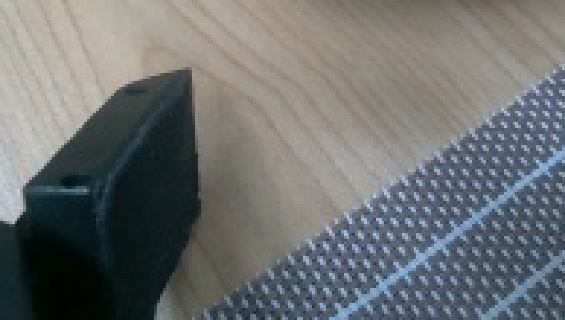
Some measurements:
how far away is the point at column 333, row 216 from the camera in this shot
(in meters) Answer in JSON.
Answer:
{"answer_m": 0.105}
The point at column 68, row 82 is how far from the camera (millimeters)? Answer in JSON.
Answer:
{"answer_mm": 118}
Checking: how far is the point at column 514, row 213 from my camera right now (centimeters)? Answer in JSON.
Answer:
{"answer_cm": 10.3}
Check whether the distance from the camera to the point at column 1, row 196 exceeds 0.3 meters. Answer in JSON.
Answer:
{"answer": false}
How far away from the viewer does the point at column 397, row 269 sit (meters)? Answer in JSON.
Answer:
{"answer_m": 0.101}
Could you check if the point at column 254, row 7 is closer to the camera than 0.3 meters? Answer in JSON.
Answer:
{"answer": true}
